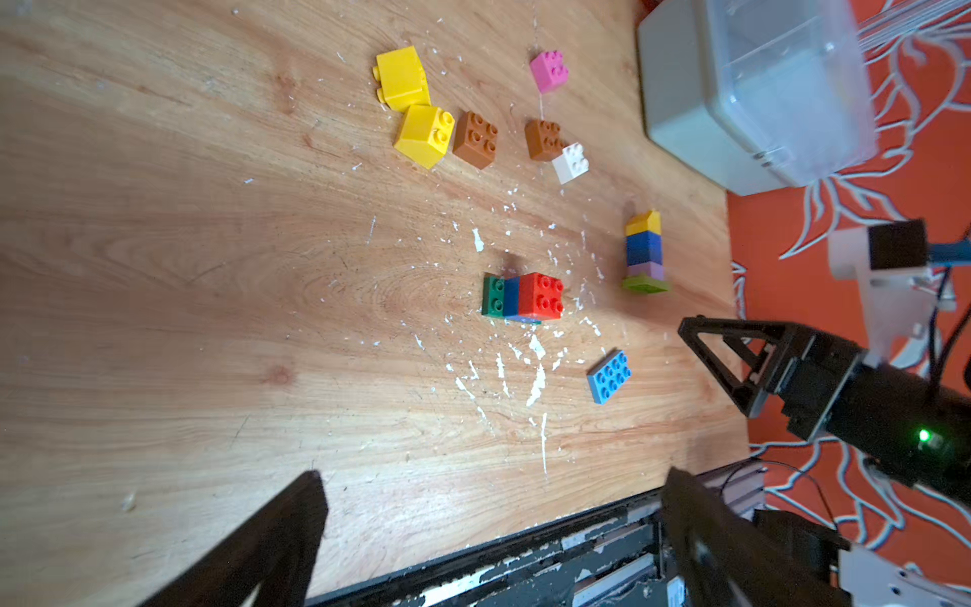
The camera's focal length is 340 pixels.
Q: Suppose a lens blur is added that grows stronger with distance from the camera. Which of the pink brick located at (551, 74) or the yellow brick located at (423, 137) would be more blurred?
A: The pink brick
Q: With fake shallow focus locked on the nearest part of the scene, which of the yellow brick located at (423, 137) or the pink brick located at (551, 74) would look crisper?
A: The yellow brick
Q: In a horizontally flipped copy of this image, which side of the blue brick located at (608, 376) would the yellow brick located at (423, 137) be on, right or left?
A: Right
Q: Pushing a blind up over this picture from the bottom, which disappears first: the yellow brick located at (423, 137) or the blue brick located at (608, 376)?
A: The blue brick
Q: Wiping the photo from its left edge toward its right edge, which gets reached sooner, the yellow brick located at (423, 137) or the blue brick located at (608, 376)?
A: The yellow brick
Q: If you crop this photo from the top edge downward, is the pink brick located at (551, 74) the last of the two to be cut away, compared with the blue brick located at (608, 376)?
A: No
